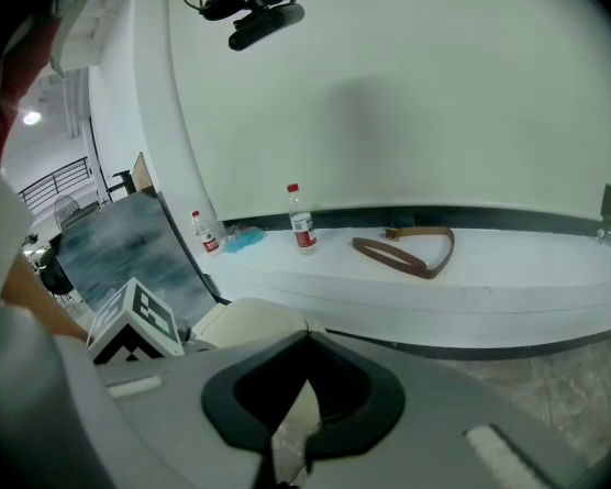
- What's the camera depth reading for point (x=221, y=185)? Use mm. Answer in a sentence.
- The distance between the lens and point (x=221, y=185) is 724 mm.
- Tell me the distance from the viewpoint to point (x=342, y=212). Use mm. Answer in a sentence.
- In camera coordinates, point (x=342, y=212) has a depth of 640 mm.
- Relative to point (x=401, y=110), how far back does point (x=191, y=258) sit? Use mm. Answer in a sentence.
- The additional distance from the camera to point (x=191, y=258), beyond point (x=401, y=110), is 447 mm.
